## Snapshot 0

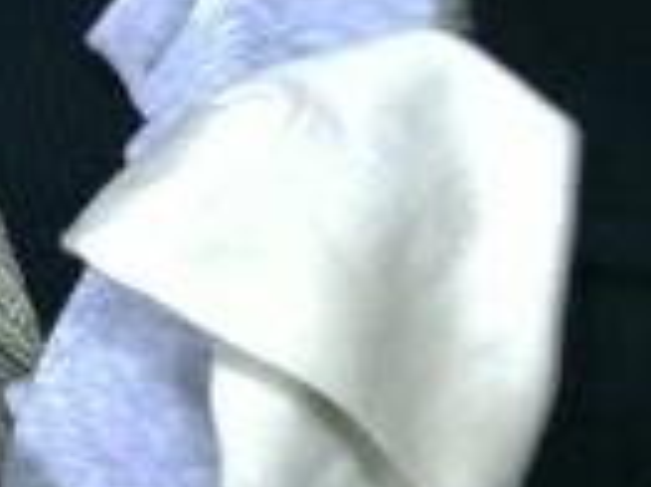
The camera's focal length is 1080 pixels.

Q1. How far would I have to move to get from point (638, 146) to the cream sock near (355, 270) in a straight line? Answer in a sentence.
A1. It comes to 77 millimetres.

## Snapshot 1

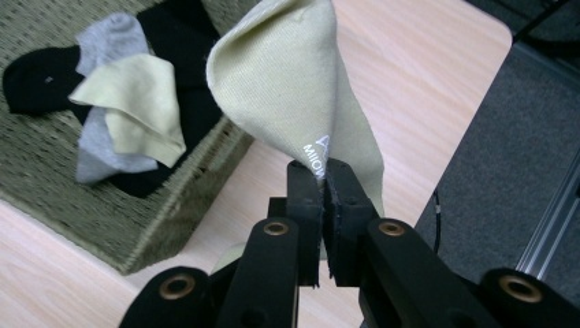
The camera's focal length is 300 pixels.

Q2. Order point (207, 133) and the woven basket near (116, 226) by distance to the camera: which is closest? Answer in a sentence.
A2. The woven basket near (116, 226) sits closer.

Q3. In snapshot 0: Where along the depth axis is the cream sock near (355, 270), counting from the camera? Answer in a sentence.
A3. The depth is 187 millimetres.

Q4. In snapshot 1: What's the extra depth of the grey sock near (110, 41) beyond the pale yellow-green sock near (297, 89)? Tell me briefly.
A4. 216 millimetres, approximately.

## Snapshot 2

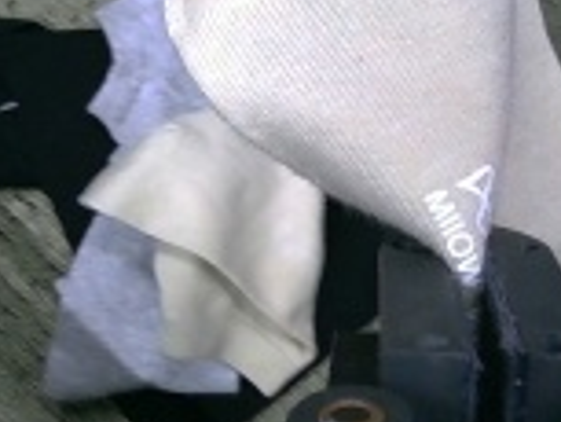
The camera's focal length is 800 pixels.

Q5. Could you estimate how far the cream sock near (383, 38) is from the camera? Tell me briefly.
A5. About 100 millimetres.

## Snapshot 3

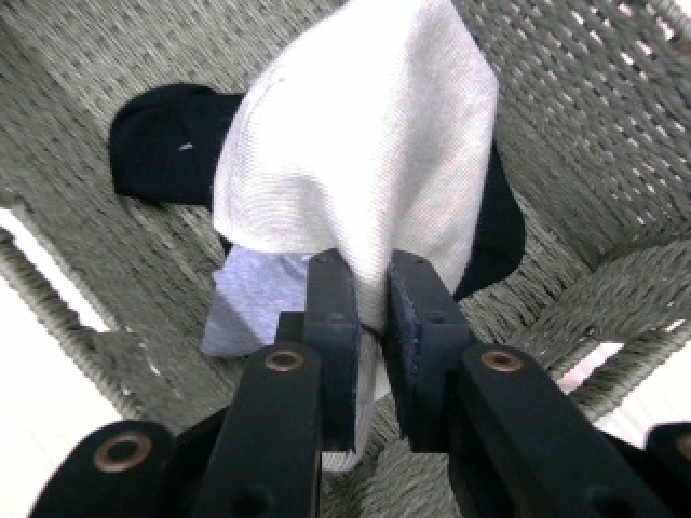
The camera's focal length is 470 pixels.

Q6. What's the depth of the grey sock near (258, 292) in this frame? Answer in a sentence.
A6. It's 264 millimetres away.

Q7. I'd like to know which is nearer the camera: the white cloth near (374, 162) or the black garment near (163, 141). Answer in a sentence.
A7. The nearer one is the white cloth.

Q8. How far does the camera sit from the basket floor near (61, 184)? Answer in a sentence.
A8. The basket floor near (61, 184) sits about 288 millimetres away.

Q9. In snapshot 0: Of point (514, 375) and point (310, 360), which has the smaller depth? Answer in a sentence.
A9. That would be point (310, 360).

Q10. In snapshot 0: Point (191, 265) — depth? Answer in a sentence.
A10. The depth is 181 millimetres.

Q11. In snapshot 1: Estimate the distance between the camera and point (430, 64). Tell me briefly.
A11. 351 millimetres.

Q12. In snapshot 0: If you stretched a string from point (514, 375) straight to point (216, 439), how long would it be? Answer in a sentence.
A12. It comes to 59 millimetres.

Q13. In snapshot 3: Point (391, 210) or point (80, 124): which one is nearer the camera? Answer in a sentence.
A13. It's point (391, 210).

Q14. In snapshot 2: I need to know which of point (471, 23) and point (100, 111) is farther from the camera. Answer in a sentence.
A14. Point (100, 111) lies farther out.

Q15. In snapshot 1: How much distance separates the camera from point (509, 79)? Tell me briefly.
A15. Around 1030 millimetres.

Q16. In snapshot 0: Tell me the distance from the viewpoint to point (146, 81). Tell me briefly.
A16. 221 millimetres, roughly.

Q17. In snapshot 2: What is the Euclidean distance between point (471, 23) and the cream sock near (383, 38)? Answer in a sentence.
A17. The distance is about 12 millimetres.

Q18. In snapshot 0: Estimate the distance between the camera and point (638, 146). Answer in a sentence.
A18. I'd estimate 230 millimetres.

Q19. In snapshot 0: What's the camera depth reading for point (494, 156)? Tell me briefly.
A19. Roughly 212 millimetres.

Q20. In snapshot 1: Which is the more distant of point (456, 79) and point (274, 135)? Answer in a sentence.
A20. My answer is point (456, 79).

